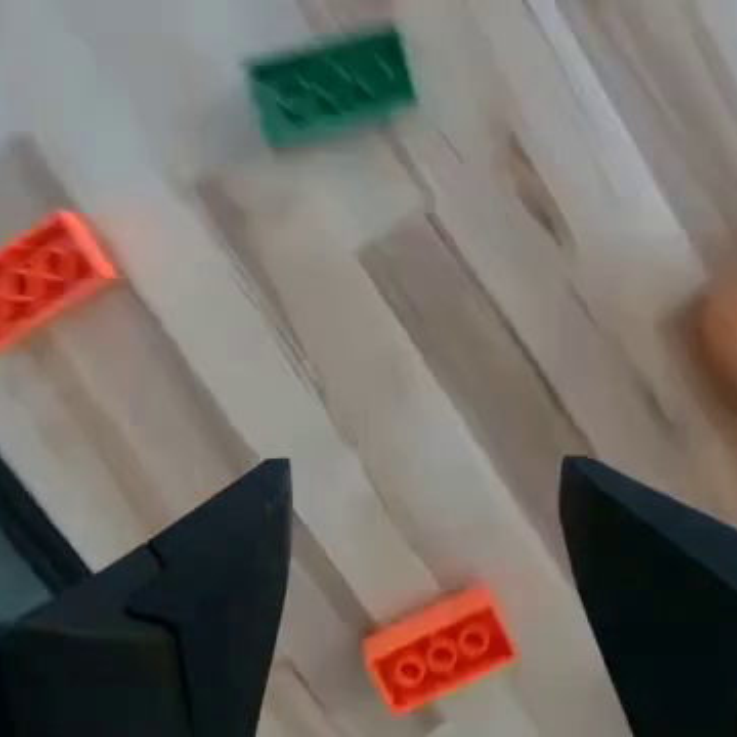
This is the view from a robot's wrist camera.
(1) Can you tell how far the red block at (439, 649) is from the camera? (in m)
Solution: Around 0.307 m.
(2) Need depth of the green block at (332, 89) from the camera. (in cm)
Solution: 26.4 cm from the camera.
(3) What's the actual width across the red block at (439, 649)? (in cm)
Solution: I'd estimate 3.7 cm.
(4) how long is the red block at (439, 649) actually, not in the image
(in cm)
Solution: Roughly 6.6 cm at its longest.
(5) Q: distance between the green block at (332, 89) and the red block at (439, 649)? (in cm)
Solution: Just about 25.0 cm.
